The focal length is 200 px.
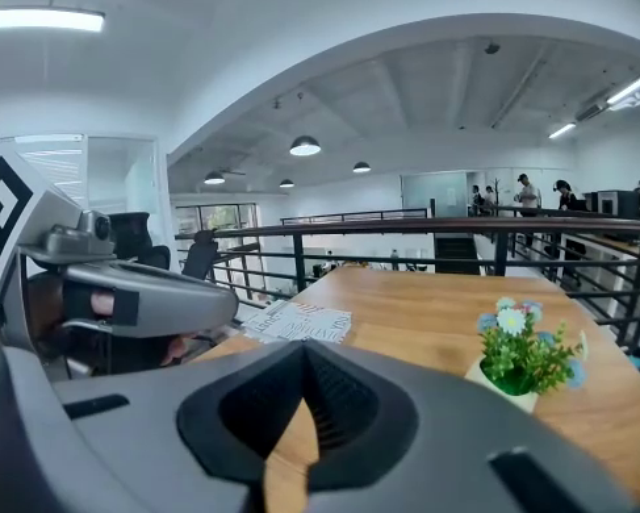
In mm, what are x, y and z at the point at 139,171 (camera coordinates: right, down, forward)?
(-2592, -1208, 2046)

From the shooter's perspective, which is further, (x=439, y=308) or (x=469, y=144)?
(x=469, y=144)

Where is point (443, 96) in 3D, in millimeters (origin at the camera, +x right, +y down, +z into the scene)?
(2726, -3333, 3134)

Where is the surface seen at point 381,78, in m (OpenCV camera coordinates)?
(1.245, -3.327, 2.867)

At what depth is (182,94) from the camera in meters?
1.813

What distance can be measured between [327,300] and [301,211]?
6.768m

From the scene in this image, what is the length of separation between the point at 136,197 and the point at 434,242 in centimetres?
565.3

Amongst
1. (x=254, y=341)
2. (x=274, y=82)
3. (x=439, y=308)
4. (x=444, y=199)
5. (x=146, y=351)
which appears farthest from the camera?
(x=444, y=199)

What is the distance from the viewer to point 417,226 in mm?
1008

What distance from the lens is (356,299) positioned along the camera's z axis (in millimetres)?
683

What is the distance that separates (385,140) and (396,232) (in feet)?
17.859

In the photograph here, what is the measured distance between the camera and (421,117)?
408.1 centimetres

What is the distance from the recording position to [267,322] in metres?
0.499

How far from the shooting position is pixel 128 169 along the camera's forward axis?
1.880 m

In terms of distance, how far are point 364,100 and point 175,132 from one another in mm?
3812

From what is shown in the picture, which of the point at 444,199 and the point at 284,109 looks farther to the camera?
the point at 444,199

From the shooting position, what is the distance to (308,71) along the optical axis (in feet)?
3.595

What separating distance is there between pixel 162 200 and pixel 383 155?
224.32 inches

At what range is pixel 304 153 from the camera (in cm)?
310.9

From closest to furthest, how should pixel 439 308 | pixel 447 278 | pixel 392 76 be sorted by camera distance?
pixel 439 308
pixel 447 278
pixel 392 76

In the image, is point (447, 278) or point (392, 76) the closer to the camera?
point (447, 278)

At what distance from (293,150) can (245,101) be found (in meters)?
1.665

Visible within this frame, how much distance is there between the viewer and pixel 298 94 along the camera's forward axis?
10.253 feet
